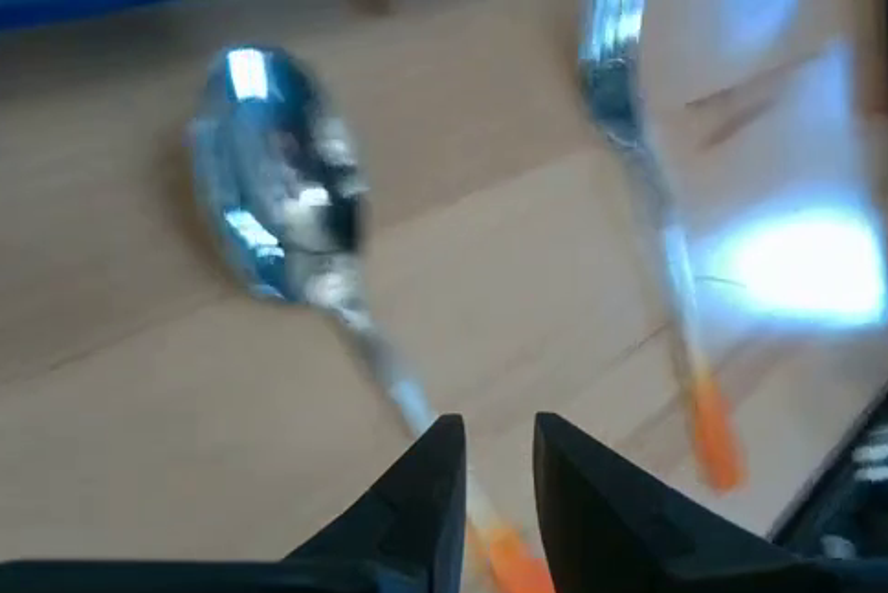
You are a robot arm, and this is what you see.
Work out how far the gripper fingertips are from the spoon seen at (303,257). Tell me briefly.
approx 5.7 cm
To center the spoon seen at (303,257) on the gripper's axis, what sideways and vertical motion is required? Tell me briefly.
It's 3.9 cm left and 2.7 cm up.
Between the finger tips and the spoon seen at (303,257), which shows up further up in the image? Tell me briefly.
In the image, the spoon seen at (303,257) appears further up.
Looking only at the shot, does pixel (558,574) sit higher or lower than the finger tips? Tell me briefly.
In the shot, pixel (558,574) appears lower than the finger tips.
